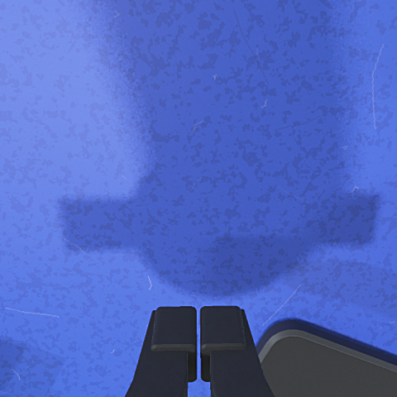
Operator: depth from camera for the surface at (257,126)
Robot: Roughly 13.2 cm
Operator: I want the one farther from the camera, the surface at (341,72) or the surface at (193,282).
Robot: The surface at (193,282)
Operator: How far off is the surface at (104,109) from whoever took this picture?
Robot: Roughly 12.9 cm
